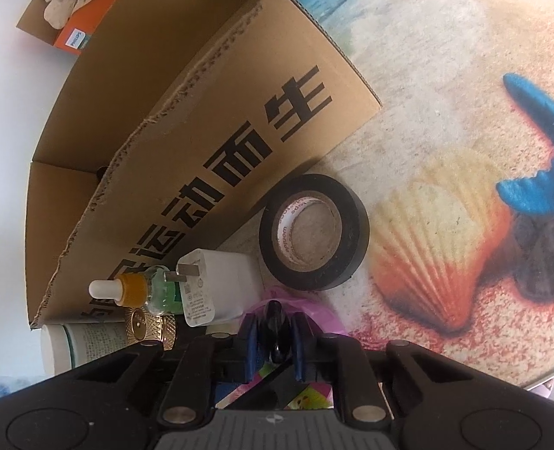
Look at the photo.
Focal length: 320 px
distance from camera to pixel column 280, row 136? Round it. Say it as you would aloud. sixteen centimetres
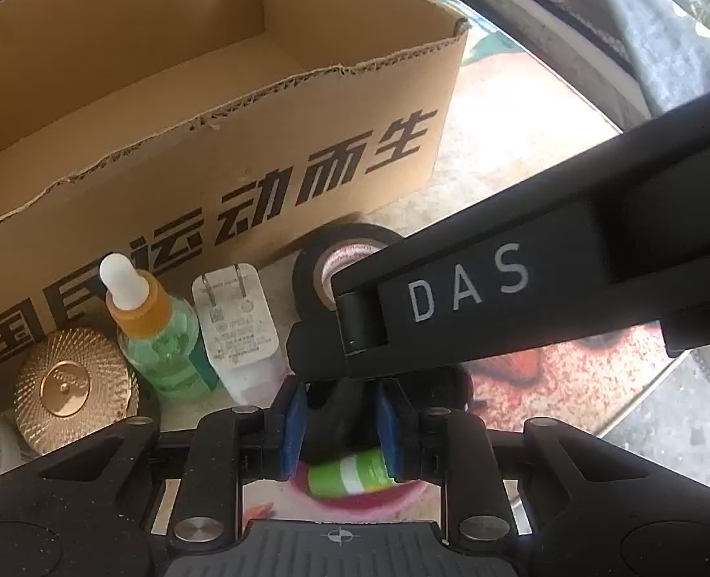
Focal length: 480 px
distance from camera to pixel column 248, row 289? Round it. Say it as you would aloud. eighteen centimetres
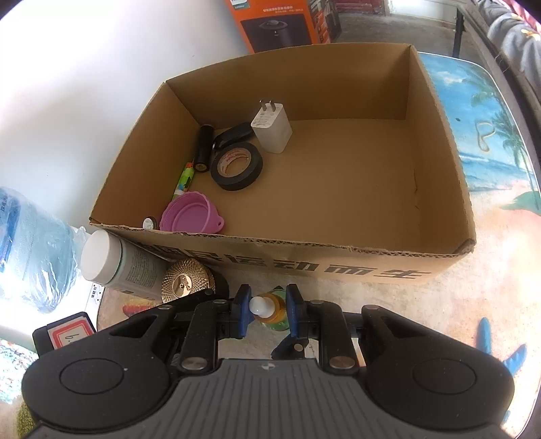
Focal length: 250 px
distance from camera to pixel column 95, row 157? Round it. Say it as you would aloud. sixty-eight centimetres
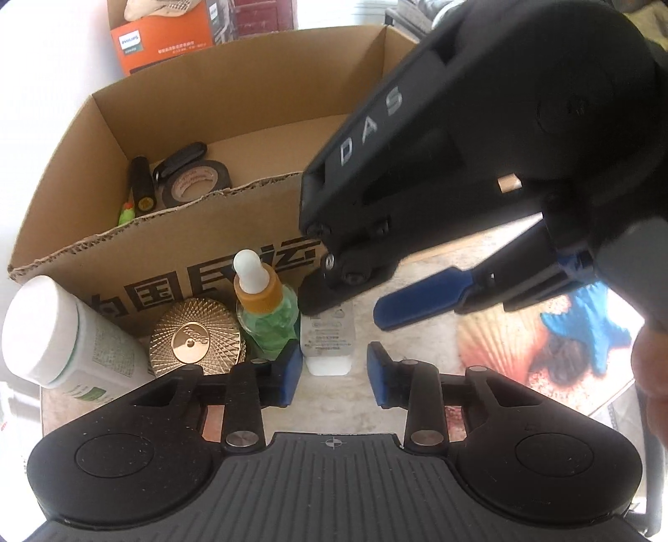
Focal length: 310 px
distance from camera to pixel column 367, row 387? Round it. Say it as you would aloud. eighteen centimetres
